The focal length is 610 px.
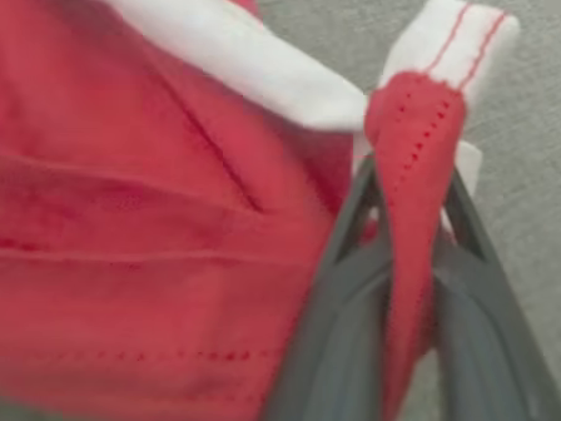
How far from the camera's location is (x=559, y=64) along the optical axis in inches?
6.88

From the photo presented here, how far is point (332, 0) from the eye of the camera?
168mm

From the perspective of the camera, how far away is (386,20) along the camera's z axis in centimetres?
16.7

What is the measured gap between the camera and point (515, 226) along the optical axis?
14.5 cm

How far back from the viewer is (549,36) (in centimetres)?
18.0
